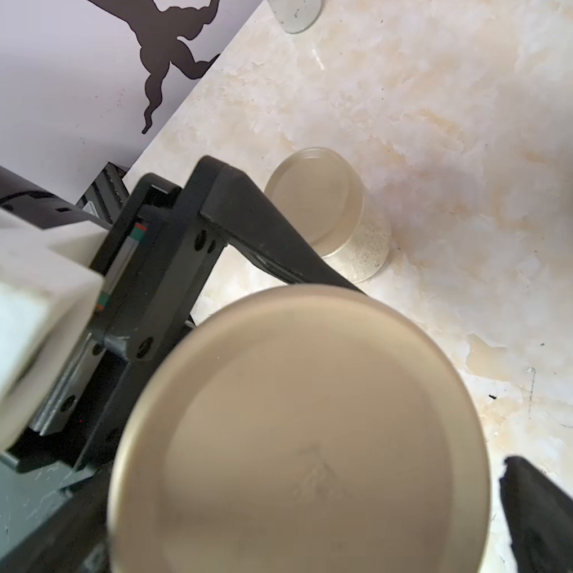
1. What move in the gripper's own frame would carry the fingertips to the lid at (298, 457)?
0.005 m to the left, 0.011 m up, 0.001 m back
